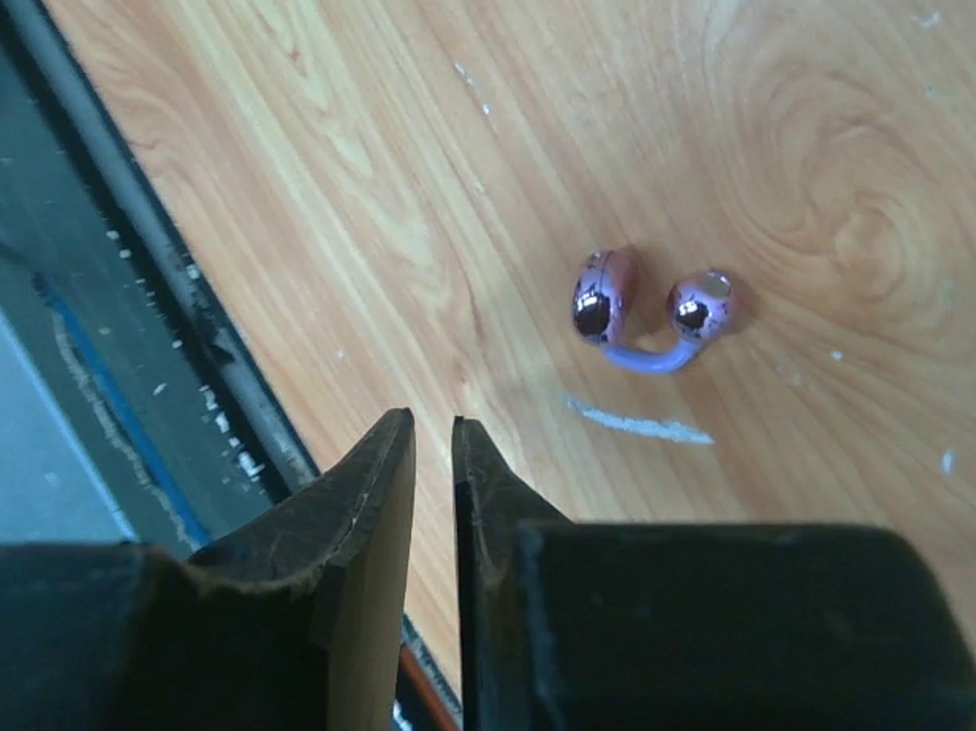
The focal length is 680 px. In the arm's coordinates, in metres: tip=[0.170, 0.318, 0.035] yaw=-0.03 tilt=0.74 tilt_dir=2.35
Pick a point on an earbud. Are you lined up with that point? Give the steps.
Earbud: pixel (699, 303)
Going straight down, the gripper lands at: (488, 389)
Offset right in the picture ≈ 0.050 m
Offset up in the picture ≈ 0.034 m
Picture right, in the arm's axes = (cos(yaw), sin(yaw)) = (cos(-0.03), sin(-0.03)) = (1.000, -0.030)
Picture up, in the arm's axes = (-sin(yaw), cos(yaw)) = (0.030, 1.000)
Move = offset right × picture right + offset up × picture up = 0.050 × (1.000, -0.030) + 0.034 × (0.030, 1.000) = (0.051, 0.033) m
Target = tip + move = (0.170, 0.318) + (0.051, 0.033) = (0.221, 0.351) m
Distance to move = √(0.051² + 0.033²) = 0.061 m
Lined up (within 0.02 m)? 0.061 ≥ 0.02, so no
